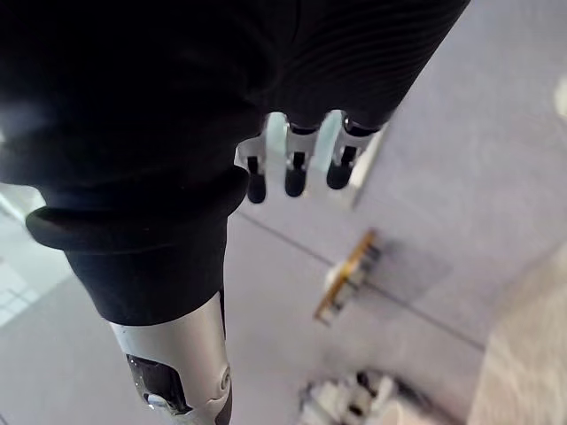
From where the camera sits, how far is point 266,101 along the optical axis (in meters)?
0.069

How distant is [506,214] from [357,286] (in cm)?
27.8

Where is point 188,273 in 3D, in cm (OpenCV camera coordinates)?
(-2.3, 1.4, 7.1)

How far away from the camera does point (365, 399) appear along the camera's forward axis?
3.041ft

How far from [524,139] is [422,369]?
2.272 ft

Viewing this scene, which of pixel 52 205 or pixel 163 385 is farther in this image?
pixel 163 385

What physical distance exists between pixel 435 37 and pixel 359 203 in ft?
1.628

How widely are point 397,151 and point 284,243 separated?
466mm

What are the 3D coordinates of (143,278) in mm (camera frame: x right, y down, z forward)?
(-33, 14, 67)

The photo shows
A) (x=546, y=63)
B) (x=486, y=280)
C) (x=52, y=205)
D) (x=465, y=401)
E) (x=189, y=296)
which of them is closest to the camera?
(x=52, y=205)

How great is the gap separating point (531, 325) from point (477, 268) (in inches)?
5.97

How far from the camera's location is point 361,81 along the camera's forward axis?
69mm

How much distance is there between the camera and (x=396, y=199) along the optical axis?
482mm

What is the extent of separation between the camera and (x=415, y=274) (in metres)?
0.562

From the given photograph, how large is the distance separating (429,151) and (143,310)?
43.6 centimetres

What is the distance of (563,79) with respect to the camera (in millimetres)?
263

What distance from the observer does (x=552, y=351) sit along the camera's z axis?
0.265 metres

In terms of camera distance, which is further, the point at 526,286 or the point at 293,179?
the point at 526,286

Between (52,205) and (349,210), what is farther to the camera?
(349,210)

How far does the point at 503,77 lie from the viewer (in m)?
0.295

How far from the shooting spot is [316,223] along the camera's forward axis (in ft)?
2.208

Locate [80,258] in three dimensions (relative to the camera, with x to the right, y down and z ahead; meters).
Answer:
(-0.047, 0.009, 0.064)

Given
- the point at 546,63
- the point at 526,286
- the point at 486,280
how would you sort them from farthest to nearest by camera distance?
1. the point at 486,280
2. the point at 526,286
3. the point at 546,63
